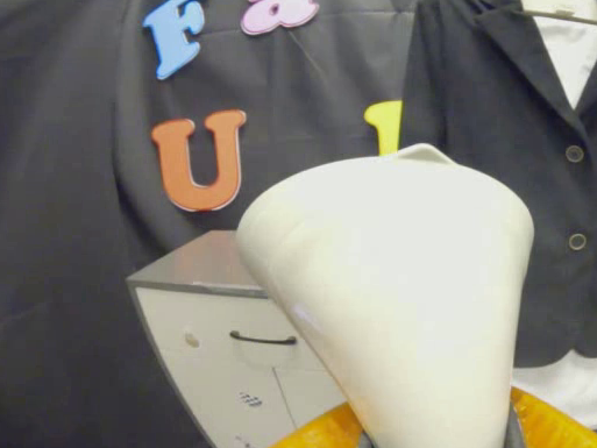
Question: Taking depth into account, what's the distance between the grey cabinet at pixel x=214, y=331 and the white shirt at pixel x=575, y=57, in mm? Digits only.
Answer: 637

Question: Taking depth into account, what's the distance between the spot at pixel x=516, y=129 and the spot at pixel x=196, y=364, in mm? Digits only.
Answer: 630

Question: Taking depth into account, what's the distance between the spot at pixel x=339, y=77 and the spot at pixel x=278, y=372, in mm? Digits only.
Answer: 625

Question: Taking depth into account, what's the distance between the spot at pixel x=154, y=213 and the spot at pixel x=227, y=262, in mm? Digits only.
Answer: 385

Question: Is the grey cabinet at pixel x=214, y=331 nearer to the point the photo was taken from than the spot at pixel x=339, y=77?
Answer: yes

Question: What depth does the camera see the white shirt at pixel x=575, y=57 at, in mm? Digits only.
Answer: 281

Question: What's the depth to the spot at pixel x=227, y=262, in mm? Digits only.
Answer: 625

